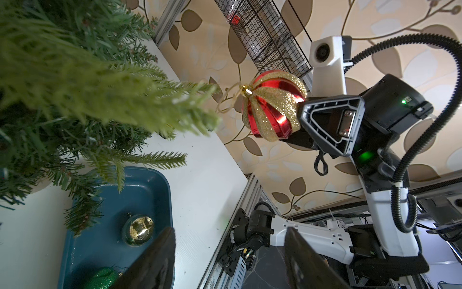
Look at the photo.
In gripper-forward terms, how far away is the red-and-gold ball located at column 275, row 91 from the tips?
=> 4.2 in
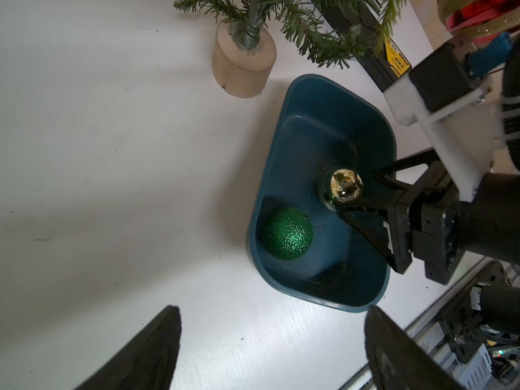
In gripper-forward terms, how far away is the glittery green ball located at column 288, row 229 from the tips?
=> 4.9 in
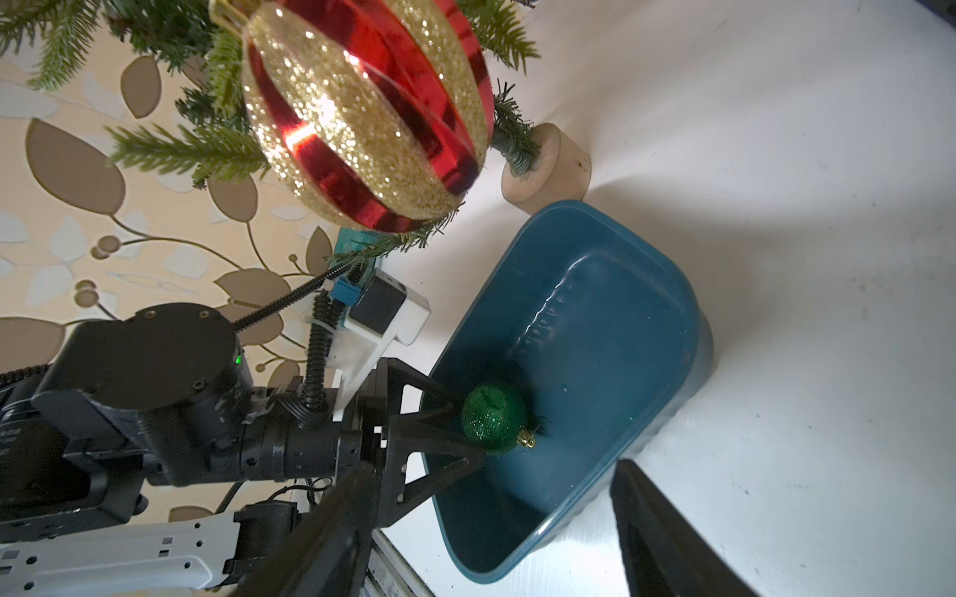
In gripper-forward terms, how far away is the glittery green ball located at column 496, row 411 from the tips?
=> 6.0 in
